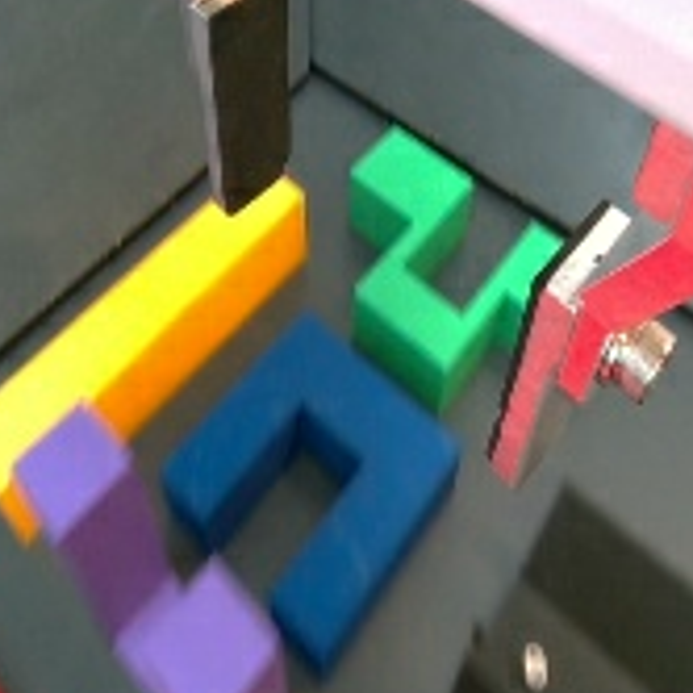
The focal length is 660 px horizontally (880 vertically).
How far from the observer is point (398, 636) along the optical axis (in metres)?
0.287

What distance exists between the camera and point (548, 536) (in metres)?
0.288

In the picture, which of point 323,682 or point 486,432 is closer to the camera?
point 323,682

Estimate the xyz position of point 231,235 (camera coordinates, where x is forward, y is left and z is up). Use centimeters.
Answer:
(35.9, 6.2, 4.5)

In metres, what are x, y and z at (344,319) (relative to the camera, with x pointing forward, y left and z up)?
(0.381, 0.001, 0.011)

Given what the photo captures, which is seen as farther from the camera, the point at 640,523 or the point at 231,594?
the point at 640,523

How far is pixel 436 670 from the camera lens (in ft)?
0.917

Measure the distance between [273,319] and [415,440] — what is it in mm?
115

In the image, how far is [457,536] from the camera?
0.312 metres

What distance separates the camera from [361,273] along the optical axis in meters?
0.400

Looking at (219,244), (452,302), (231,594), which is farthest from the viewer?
(452,302)

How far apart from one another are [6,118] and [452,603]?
1.003 feet

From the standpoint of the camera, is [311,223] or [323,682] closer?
[323,682]

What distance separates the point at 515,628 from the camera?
0.284 meters

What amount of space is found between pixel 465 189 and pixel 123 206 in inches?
8.12

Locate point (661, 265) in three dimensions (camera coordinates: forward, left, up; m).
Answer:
(0.101, -0.048, 0.009)

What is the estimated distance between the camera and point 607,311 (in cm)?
10.8

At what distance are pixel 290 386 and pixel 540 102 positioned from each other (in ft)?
0.706

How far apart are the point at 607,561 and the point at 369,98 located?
30.4 centimetres

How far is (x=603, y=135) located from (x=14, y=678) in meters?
0.378

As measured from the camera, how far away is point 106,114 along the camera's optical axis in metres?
0.397

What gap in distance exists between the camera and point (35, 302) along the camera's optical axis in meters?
0.367

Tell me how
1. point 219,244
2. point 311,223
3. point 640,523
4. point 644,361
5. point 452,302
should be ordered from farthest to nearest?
1. point 311,223
2. point 452,302
3. point 219,244
4. point 640,523
5. point 644,361
